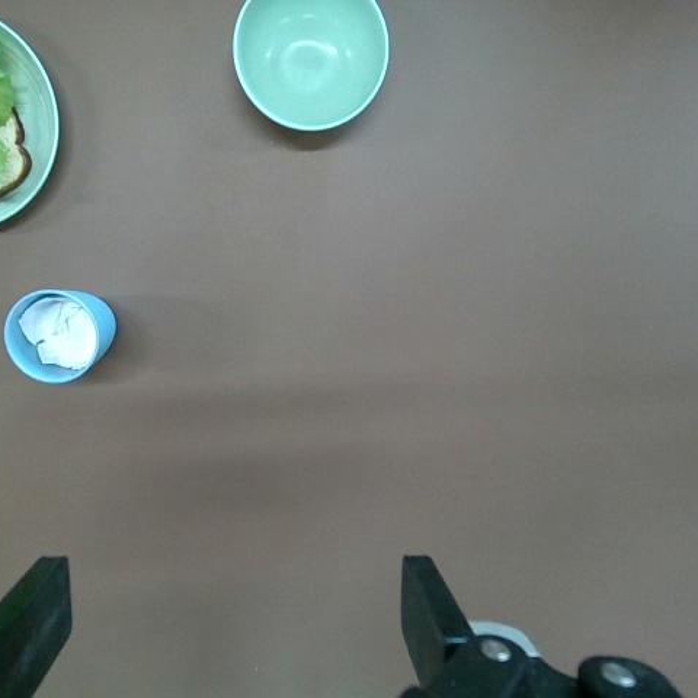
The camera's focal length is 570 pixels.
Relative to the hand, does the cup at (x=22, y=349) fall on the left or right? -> left
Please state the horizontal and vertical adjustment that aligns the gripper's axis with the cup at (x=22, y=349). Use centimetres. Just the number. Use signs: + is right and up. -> (-21.1, 3.8)
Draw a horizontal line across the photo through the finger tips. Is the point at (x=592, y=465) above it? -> yes
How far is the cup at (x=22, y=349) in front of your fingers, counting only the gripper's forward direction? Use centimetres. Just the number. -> 33.5
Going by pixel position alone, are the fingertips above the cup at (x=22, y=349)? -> no
